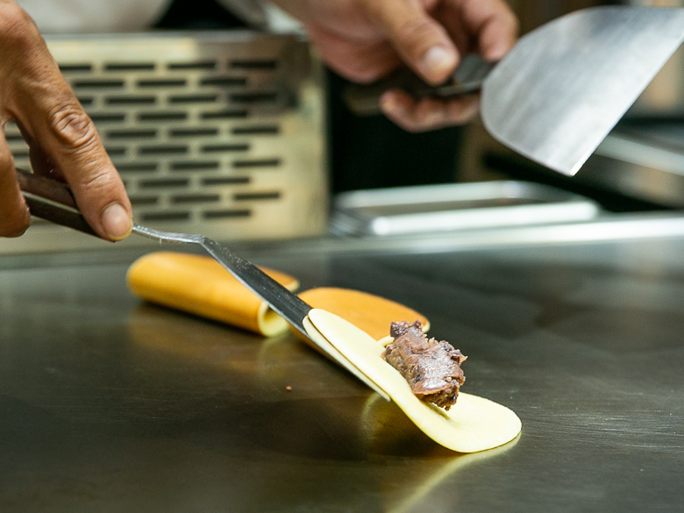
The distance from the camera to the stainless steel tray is 1019 mm.
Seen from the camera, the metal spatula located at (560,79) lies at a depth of 741 mm.
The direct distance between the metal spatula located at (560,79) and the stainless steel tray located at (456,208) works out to 289 mm.
